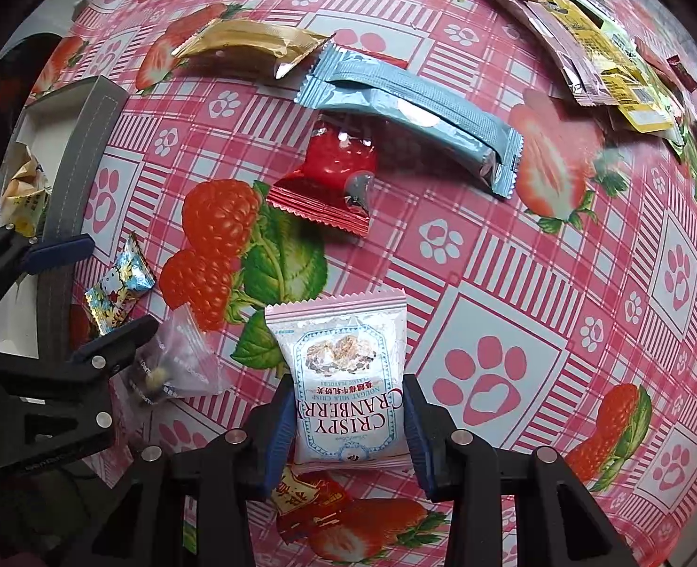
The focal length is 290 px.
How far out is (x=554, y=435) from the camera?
11.7cm

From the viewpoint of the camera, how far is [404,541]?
0.130 m

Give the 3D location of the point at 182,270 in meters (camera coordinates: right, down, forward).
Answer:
(-0.080, -0.007, 0.125)

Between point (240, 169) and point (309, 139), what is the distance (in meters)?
0.034

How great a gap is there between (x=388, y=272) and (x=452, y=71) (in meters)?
0.108

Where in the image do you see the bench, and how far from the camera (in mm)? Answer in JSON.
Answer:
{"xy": [510, 277], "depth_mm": 116}

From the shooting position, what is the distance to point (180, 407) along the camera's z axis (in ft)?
0.425

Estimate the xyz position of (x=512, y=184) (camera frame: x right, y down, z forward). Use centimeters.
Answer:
(7.5, -4.7, 11.3)

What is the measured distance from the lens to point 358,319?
0.352 feet

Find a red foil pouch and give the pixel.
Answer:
(332, 173)

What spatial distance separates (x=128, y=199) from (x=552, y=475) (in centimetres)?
21.3

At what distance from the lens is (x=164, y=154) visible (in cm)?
12.1

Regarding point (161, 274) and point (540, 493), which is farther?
point (161, 274)

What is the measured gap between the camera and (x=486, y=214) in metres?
0.115

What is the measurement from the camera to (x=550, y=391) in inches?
4.57

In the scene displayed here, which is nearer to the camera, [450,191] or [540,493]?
[540,493]

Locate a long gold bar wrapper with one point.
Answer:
[248, 36]

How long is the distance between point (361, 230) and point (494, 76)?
11.1 centimetres

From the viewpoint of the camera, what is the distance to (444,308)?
119 millimetres
